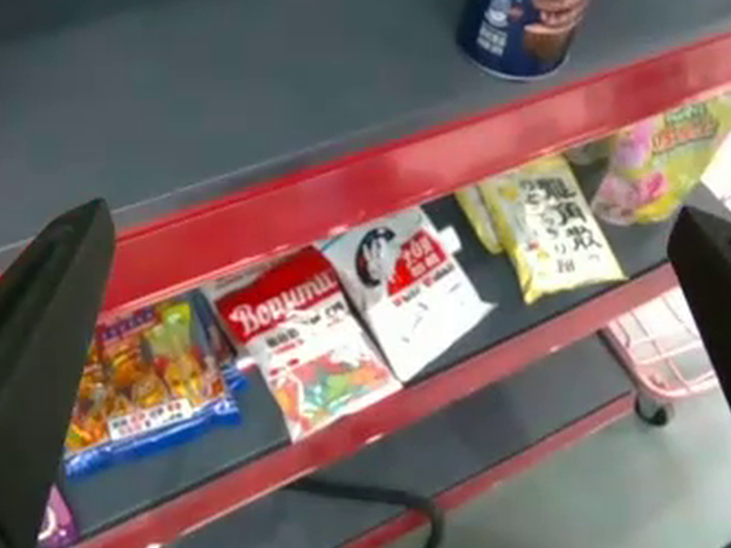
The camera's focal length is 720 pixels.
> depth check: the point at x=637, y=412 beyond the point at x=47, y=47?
yes
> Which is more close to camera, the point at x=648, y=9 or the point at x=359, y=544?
point at x=648, y=9
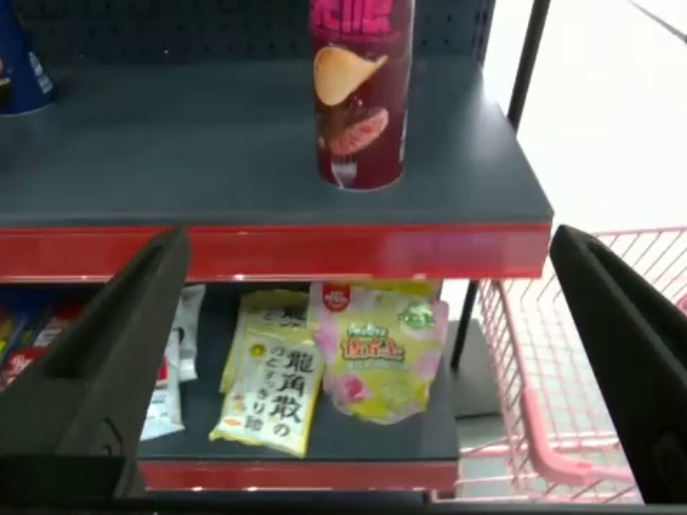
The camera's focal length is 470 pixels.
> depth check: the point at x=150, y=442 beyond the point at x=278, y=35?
yes
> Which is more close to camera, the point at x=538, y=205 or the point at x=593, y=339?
point at x=593, y=339
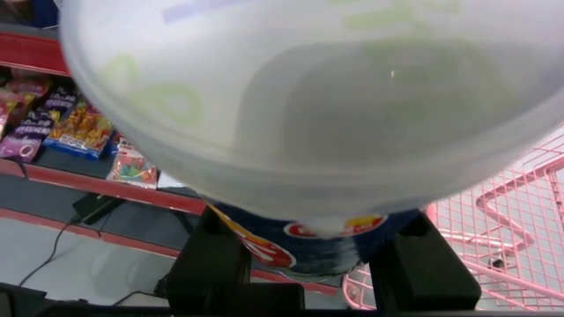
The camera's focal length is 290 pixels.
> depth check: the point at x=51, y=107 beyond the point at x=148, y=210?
no
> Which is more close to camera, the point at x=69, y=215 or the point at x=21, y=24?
point at x=21, y=24
